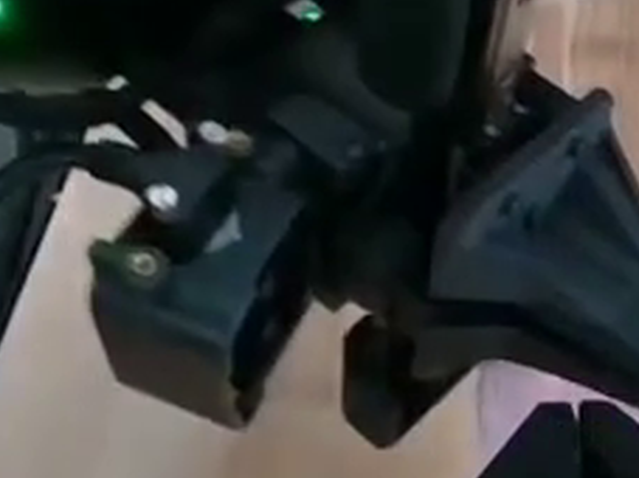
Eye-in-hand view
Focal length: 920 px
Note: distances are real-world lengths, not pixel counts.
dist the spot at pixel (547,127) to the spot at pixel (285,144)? Approx. 5.9 cm
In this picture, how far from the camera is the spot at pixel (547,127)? Approx. 20.3 cm
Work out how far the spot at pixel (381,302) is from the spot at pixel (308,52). Approx. 6.0 cm
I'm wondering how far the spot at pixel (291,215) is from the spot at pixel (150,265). Approx. 3.0 cm
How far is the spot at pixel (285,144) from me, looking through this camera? Approx. 19.5 cm
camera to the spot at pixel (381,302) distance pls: Approx. 21.5 cm
